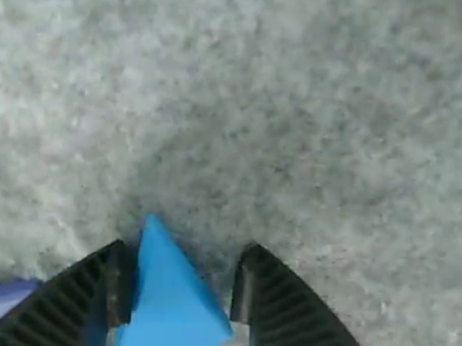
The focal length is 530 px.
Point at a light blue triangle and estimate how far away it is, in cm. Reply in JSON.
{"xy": [179, 320], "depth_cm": 11.8}
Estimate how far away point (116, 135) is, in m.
0.103
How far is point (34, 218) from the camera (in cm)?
11.2
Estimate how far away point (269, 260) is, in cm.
11.2
